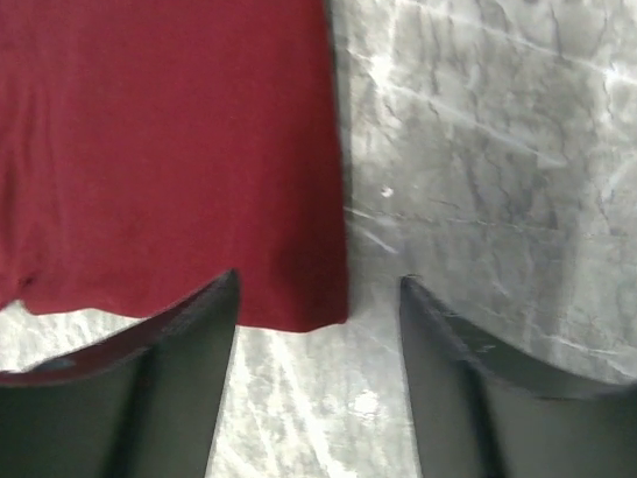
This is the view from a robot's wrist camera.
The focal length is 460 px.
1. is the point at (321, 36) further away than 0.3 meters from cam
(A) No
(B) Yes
A
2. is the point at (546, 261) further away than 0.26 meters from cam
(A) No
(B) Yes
A
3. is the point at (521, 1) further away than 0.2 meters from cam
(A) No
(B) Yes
A
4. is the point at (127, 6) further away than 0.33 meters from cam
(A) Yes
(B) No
B
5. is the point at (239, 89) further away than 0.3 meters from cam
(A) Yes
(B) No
B
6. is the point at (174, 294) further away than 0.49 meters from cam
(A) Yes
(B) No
B
